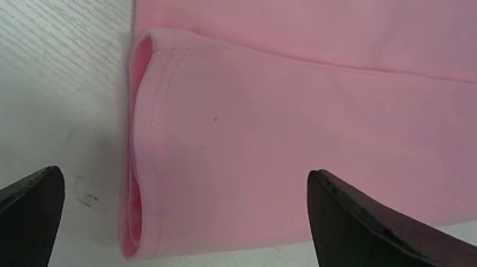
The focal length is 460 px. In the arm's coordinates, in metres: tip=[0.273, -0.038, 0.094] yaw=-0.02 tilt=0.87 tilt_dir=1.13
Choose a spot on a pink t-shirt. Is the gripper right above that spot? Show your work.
Pink t-shirt: pixel (354, 5)
Spot straight below the gripper: (123, 143)
Gap right in the image ~ 0.138 m
Gap up in the image ~ 0.074 m
Image right, in the arm's axes = (cos(yaw), sin(yaw)) = (cos(-0.02), sin(-0.02)) = (1.000, -0.020)
Image up, in the arm's axes = (-sin(yaw), cos(yaw)) = (0.020, 1.000)
Move = gap right * image right + gap up * image up = 0.138 * (1.000, -0.020) + 0.074 * (0.020, 1.000) = (0.139, 0.071) m
New position = tip + move = (0.273, -0.038) + (0.139, 0.071) = (0.412, 0.033) m
Distance to move = sqrt(0.139**2 + 0.071**2) = 0.156 m
Lined up (within 0.02 m)? 0.156 >= 0.02, so no
